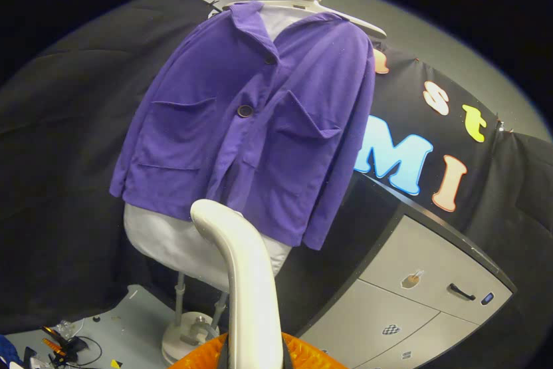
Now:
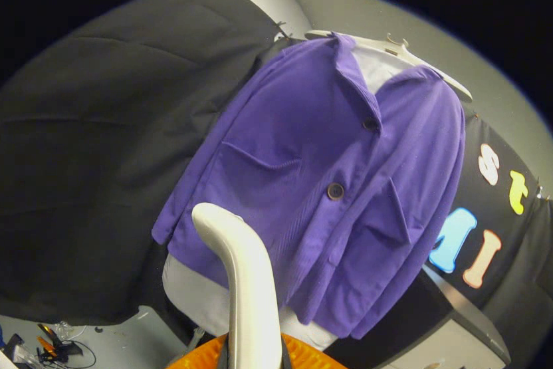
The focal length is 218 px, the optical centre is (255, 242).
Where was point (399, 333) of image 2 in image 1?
[360, 242]
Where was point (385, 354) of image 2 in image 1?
[350, 264]
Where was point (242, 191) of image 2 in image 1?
[172, 132]
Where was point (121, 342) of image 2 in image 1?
[120, 326]
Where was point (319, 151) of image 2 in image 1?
[229, 87]
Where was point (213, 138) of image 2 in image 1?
[145, 101]
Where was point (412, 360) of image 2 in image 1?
[382, 270]
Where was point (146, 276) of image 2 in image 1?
[125, 253]
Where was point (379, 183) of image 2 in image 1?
[280, 96]
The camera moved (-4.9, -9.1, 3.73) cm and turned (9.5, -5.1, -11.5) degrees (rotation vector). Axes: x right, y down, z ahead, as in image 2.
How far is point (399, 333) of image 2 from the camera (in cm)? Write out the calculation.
Match in image 1: (360, 242)
Lens distortion: too large to triangulate
Estimated depth ≈ 29.9 cm
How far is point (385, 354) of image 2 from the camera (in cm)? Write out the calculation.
Match in image 1: (350, 264)
Lens distortion: too large to triangulate
Estimated depth ≈ 29.1 cm
